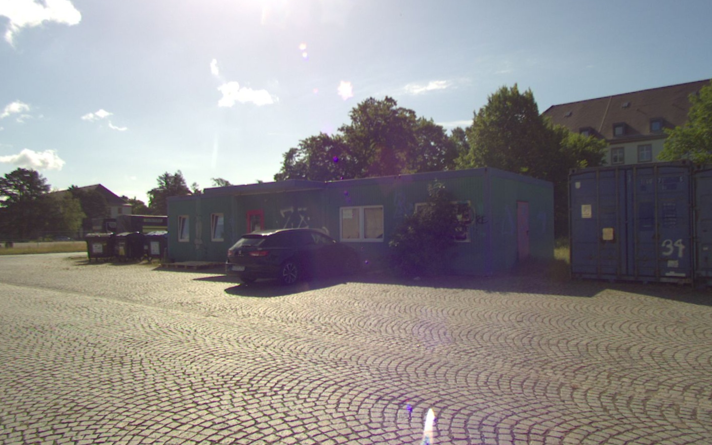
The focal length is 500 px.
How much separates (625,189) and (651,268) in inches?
70.1

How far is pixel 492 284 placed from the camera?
1169cm

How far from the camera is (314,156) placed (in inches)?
1818

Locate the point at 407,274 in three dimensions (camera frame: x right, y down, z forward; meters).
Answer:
(1.41, 1.40, 14.02)

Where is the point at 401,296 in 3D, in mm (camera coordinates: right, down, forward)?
(918, 1454, 10160)

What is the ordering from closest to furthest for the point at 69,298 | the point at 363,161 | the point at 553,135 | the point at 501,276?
the point at 69,298
the point at 501,276
the point at 553,135
the point at 363,161

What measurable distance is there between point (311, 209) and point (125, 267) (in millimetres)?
8914

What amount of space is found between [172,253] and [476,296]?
17.2 m

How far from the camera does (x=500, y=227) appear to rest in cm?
1457

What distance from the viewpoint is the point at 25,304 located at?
10582mm

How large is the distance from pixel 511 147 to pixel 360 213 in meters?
25.8

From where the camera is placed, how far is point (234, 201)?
20482mm

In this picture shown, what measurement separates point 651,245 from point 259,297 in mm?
8714

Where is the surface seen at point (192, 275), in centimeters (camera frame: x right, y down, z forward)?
(-533, 166, 1633)

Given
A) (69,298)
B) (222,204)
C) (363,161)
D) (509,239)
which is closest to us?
(69,298)

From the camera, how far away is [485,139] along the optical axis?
40041 mm

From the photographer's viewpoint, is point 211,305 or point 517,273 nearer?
point 211,305

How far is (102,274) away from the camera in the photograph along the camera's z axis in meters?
18.3

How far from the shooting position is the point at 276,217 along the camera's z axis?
1904 centimetres

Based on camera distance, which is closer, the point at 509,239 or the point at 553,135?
the point at 509,239

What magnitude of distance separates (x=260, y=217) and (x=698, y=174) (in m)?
15.7

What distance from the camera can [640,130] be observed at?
62508 mm

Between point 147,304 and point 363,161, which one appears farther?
point 363,161
